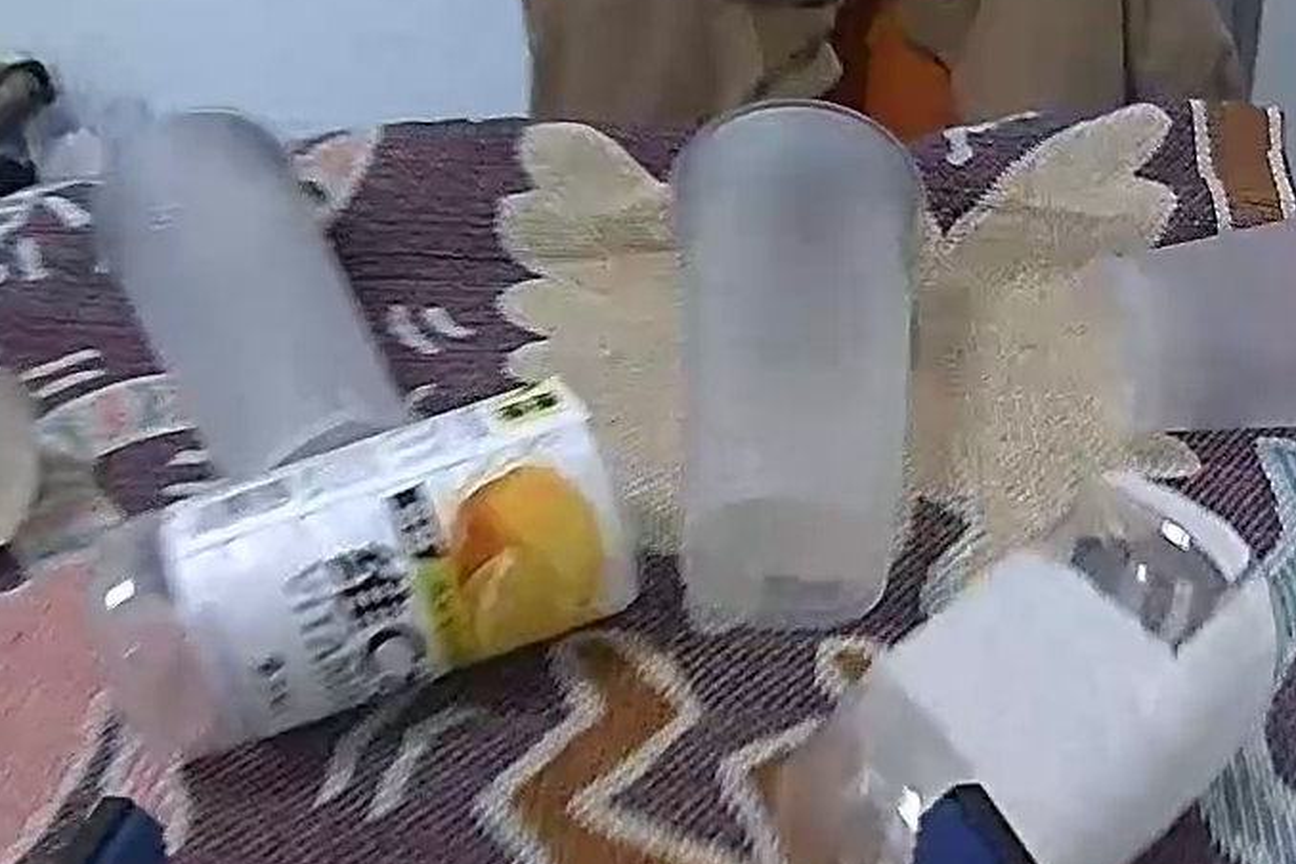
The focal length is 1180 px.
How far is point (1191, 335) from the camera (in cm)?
30.6
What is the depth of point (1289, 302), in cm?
29.9
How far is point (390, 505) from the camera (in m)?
0.27
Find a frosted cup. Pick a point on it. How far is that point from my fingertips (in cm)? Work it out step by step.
Where the fingertips would meet: at (544, 808), depth: about 12.9 cm
Frosted cup: at (796, 207), depth: about 33.6 cm
Ahead = object depth - fingertip depth = 33.6 - 12.9 = 20.7 cm
Right of the fingertips: about 7.6 cm
Down from the fingertips: about -11.9 cm
Distance = sqrt(ahead^2 + right^2 + down^2) = sqrt(20.7^2 + 7.6^2 + (-11.9)^2) = 25.1 cm
